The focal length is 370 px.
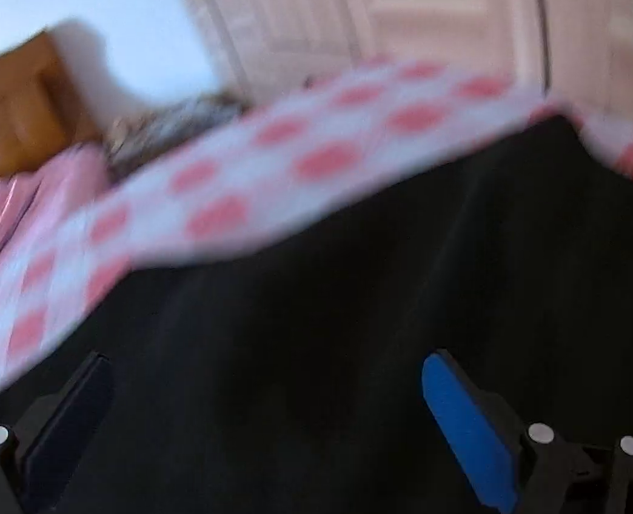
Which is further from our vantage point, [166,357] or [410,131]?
[410,131]

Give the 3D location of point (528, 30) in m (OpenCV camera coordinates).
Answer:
(0.253, -0.254, 0.320)

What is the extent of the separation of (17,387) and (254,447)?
0.208 meters

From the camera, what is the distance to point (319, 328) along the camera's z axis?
18.3cm

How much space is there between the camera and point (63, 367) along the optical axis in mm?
212

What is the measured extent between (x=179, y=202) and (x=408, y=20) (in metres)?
0.434

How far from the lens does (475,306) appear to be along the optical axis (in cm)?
17.2

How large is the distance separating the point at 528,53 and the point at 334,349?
16.14 inches

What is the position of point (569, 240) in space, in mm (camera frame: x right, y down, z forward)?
(152, -9, 186)

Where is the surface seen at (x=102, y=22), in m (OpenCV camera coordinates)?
(-0.904, -1.040, 1.200)

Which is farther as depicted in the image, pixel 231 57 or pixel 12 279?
pixel 231 57

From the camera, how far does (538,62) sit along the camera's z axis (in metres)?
0.339

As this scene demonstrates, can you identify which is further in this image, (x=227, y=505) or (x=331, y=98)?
(x=331, y=98)

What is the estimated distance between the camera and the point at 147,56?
1.395 metres

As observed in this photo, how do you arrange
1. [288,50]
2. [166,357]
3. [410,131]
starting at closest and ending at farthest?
[166,357] < [410,131] < [288,50]

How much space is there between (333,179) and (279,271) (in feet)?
0.444

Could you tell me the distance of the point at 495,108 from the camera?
34.0 cm

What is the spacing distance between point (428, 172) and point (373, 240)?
0.076m

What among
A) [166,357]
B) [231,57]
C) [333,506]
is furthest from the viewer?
[231,57]

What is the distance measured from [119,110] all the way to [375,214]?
5.536 feet

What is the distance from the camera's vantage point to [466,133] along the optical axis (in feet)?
1.040

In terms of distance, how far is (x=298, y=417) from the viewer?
0.531 feet

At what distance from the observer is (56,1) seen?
3.396ft
